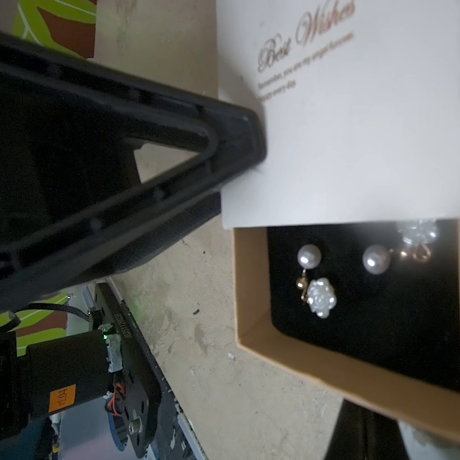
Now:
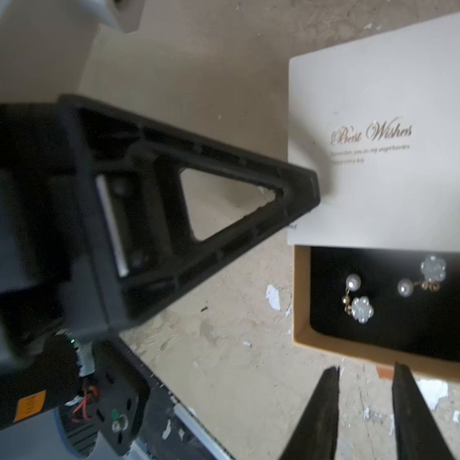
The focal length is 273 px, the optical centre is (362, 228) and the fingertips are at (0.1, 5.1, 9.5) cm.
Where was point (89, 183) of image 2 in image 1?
out of view
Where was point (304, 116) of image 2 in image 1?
[229, 45]
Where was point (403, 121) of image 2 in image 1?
out of view
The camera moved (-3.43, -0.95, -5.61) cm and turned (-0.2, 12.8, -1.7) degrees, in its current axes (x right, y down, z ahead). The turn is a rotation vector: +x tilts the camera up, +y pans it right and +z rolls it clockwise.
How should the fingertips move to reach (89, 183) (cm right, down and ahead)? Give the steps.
Same point in image 1: out of view, so can't triangulate
Depth by eye ≈ 7.6 cm
Right of the camera = (x - centre x) × depth / focal length = (89 - 362) × 7.6 / 273 = -7.6 cm
Down from the camera = (y - centre y) × depth / focal length = (183 - 228) × 7.6 / 273 = -1.3 cm
From the fingertips = (right, down, depth) - fingertips = (-7.6, -1.3, 7.6) - (0.1, 5.1, 9.5) = (-7.7, -6.4, -1.9) cm
Between the fingers? no
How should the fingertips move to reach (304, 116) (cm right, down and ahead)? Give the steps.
Same point in image 1: (229, 45)
Lens distortion: small
With the camera's turn undone = (229, 45) rotated by (0.2, -12.8, 1.7) degrees = (149, 10)
Shift in x = 149 - 304 = -155 px
Pixels from centre = 149 - 362 = -213 px
Depth = (focal length × move right - pixels from centre × move ahead) / shift = (273 × (-3.43) - (-213) × (-5.61)) / (-155) = (-936.39 - 1194.93) / (-155) = -2131.32 / (-155) = 13.8 cm
Right of the camera ≈ -2.9 cm
Down from the camera ≈ -5.3 cm
From the fingertips = (right, down, depth) - fingertips = (-2.9, -5.3, 13.8) - (0.1, 5.1, 9.5) = (-3.0, -10.4, 4.3) cm
Between the fingers? no
